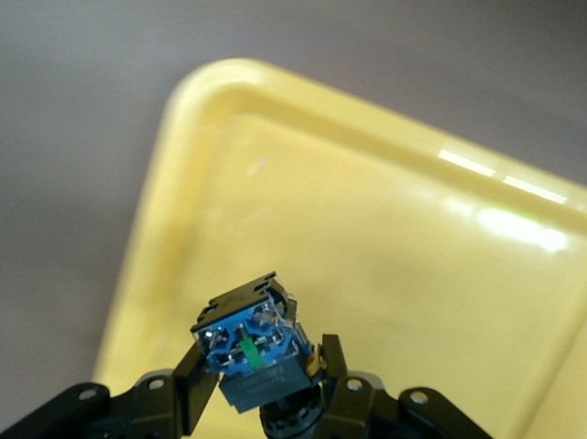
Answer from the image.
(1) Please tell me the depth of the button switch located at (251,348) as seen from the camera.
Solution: About 132 mm
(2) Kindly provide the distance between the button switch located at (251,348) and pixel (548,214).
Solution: About 221 mm
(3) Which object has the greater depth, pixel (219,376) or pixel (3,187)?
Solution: Pixel (3,187)
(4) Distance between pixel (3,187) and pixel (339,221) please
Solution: About 208 mm
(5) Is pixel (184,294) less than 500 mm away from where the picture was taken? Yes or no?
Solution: Yes
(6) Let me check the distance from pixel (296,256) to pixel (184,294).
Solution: About 78 mm
